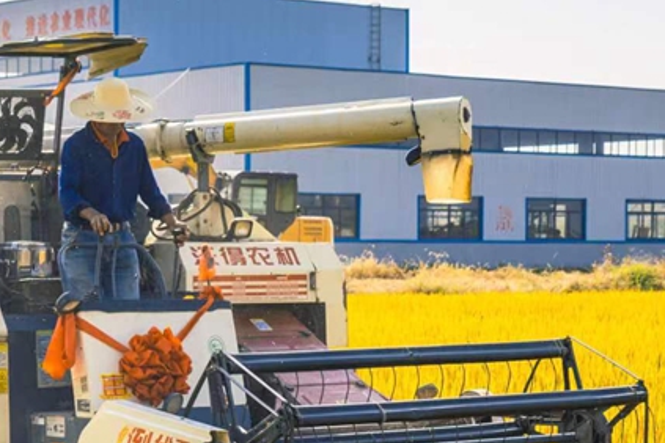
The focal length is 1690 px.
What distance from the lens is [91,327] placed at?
7.79m

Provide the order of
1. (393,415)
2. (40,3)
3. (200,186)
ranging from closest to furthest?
(393,415) < (200,186) < (40,3)

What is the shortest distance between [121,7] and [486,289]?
2625 cm

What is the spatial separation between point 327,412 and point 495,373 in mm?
7051

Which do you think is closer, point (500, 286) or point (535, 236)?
point (500, 286)

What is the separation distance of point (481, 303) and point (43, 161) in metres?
18.1

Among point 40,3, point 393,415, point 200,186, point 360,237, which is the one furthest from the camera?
point 40,3

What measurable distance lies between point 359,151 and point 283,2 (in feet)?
54.2

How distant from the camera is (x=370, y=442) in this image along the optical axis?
7411 mm

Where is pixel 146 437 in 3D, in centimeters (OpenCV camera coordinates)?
(-74, 86, 668)

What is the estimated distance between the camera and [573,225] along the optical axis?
5533 cm

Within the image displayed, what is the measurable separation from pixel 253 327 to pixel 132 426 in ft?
11.3

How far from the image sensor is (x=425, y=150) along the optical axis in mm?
9231

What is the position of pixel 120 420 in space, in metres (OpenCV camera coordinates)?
(-0.87, 0.81, 6.84)

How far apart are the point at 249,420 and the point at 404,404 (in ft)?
3.03

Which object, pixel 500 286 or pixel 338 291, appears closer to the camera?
pixel 338 291

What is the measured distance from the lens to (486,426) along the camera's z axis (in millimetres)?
8132

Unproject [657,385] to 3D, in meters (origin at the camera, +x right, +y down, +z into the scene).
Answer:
(2.58, 1.31, 13.66)

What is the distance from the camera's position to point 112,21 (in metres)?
59.0

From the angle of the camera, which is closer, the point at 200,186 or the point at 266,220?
the point at 200,186

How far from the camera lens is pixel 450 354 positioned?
790 centimetres

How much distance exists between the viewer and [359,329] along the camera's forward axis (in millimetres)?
19486

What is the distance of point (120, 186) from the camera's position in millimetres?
8827
